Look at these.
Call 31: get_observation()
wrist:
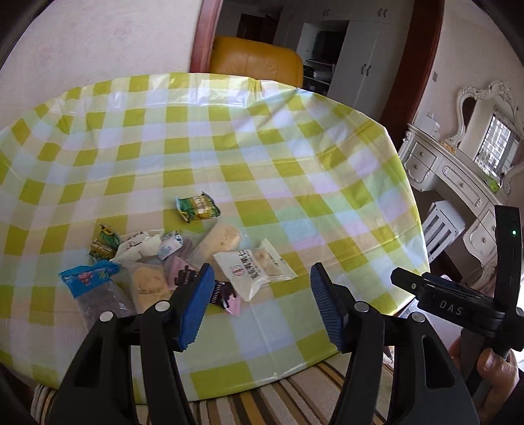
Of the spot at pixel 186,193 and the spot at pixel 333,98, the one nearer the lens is the spot at pixel 186,193.
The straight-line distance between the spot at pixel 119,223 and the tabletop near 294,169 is 350 mm.
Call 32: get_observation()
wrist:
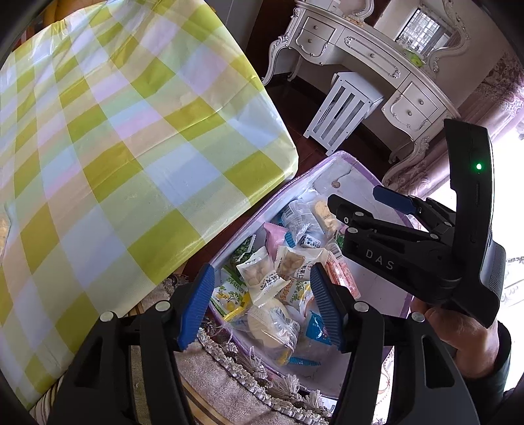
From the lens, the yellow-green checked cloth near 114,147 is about 167 mm away.
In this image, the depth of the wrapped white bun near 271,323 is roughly 222 mm.
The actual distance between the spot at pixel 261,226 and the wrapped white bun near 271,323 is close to 141 mm.
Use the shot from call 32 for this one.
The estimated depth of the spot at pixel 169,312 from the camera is 69 mm.
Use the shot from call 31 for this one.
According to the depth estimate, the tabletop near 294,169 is 422 mm from the camera.
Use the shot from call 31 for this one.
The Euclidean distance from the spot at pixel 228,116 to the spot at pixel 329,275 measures 460 mm.
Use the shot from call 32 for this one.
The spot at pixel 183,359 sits 106 mm from the camera.
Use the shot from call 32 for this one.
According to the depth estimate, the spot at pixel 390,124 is 1270 mm from the camera.
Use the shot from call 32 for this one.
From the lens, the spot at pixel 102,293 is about 115 mm away.
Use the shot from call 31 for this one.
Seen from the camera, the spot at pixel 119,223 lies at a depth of 241 mm.
